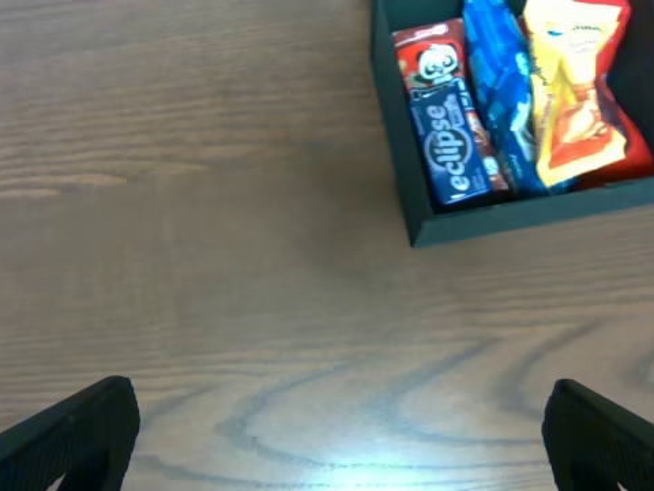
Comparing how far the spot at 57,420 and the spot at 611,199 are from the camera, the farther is the spot at 611,199.
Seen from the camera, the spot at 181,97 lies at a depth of 0.405 metres.
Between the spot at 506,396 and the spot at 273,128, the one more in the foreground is the spot at 506,396.
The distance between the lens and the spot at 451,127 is 0.297 metres.
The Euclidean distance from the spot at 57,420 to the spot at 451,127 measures 0.280 metres.
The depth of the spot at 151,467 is 0.334 metres.
